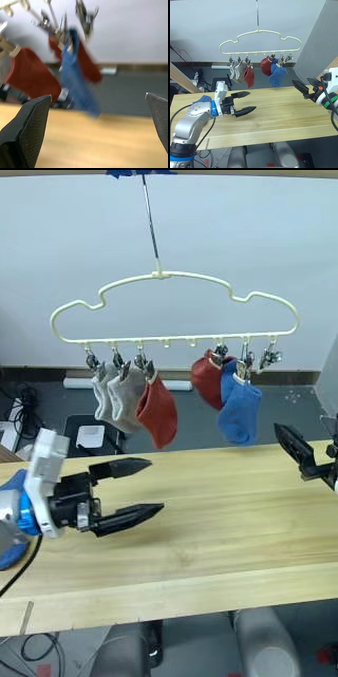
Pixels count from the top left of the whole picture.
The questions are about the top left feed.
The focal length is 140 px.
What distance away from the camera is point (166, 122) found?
0.258 ft

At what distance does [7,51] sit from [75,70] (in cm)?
17.8

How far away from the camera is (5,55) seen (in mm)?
305

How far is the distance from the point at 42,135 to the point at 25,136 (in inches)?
0.91

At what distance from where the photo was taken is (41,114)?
0.09 meters

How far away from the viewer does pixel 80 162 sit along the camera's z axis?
0.975 ft

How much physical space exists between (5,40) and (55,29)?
134mm

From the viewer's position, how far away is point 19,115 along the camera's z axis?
7.1cm

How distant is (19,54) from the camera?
0.31 metres

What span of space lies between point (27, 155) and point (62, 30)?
0.659 feet

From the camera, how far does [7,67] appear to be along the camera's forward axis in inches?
12.61

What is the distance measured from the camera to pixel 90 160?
0.963 ft

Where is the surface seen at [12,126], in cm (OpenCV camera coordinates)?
(-3.4, 2.0, 6.4)

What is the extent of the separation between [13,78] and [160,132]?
319 millimetres

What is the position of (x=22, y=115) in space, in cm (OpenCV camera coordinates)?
(-3.1, 1.6, 7.1)

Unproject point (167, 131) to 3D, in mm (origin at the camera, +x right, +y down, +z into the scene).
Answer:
(48, 28, 78)

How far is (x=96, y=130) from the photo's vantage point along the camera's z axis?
0.33m
